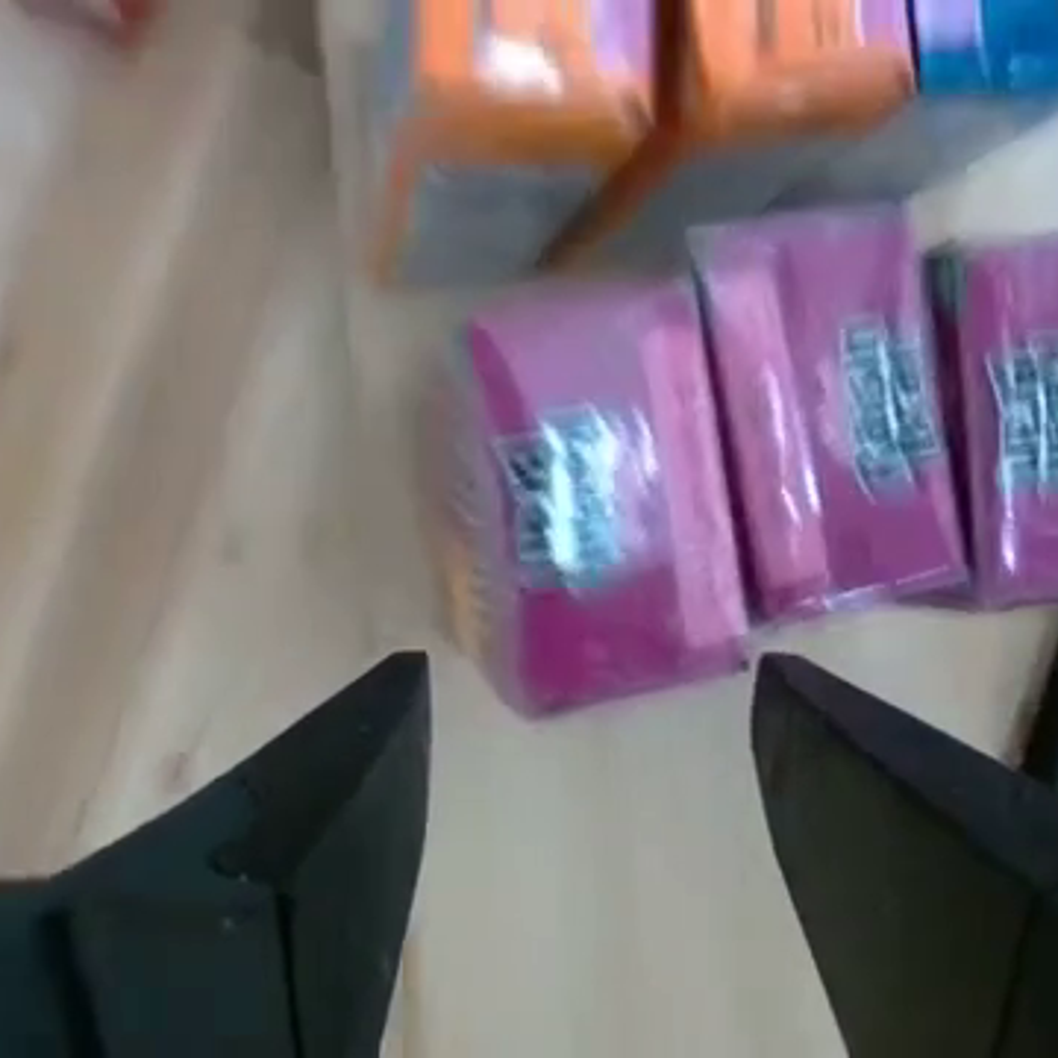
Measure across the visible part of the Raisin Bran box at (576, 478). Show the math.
True size ≈ 7.0 cm
Edges: (547, 295), (611, 699)
Apparent size = √((611 − 547)² + (699 − 295)²) = 409 px
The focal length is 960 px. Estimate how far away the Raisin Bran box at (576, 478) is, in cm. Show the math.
Distance from the camera = focal length × true size / apparent size = 960 × 7.0 / 409 = 16.4 cm
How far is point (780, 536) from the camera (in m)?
0.170
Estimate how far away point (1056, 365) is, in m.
0.173
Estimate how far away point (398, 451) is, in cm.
27.7
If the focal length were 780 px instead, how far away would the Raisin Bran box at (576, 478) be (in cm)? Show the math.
Distance from the camera = focal length × true size / apparent size = 780 × 7.0 / 409 = 13.3 cm
